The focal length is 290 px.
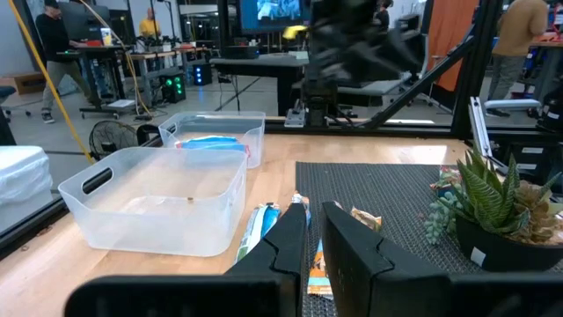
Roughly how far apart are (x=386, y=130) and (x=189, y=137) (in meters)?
0.48

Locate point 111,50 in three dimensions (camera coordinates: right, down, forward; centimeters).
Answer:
(-213.9, -137.9, 349.6)

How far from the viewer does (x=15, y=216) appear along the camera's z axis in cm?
118.2

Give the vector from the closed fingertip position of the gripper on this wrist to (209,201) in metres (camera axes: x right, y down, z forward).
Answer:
(-0.090, 0.023, 0.199)

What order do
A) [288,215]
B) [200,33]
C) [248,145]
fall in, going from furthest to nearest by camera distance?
[200,33], [248,145], [288,215]

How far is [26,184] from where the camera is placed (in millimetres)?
1210

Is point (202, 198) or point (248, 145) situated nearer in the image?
point (202, 198)

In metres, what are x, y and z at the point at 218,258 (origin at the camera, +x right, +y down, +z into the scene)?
(-0.077, 0.113, 0.333)

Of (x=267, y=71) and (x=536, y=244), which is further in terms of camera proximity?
(x=267, y=71)

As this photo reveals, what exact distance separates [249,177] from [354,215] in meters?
0.21

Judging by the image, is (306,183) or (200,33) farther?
(200,33)

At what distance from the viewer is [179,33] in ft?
14.00

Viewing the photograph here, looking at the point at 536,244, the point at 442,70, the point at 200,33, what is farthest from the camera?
the point at 200,33

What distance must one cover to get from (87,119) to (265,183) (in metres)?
4.01

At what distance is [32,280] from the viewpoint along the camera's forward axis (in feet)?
0.99

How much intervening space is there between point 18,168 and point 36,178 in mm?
96

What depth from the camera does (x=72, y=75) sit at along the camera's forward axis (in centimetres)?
355.6

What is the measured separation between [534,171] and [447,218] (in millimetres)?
561

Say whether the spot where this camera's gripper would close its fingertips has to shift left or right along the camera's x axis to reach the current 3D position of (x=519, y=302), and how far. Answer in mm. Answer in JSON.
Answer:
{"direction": "right", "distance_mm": 20}

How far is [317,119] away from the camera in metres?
0.73

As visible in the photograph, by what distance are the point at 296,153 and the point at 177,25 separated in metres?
4.43

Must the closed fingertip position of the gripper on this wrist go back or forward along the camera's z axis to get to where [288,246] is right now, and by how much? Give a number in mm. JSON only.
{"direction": "back", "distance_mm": 39}

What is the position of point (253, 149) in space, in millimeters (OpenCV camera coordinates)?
(-61, -26, 577)

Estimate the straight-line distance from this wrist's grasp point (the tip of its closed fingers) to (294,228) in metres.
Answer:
0.03

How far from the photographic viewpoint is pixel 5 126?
67.09 inches

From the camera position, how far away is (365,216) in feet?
1.25

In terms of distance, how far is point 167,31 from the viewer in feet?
13.72
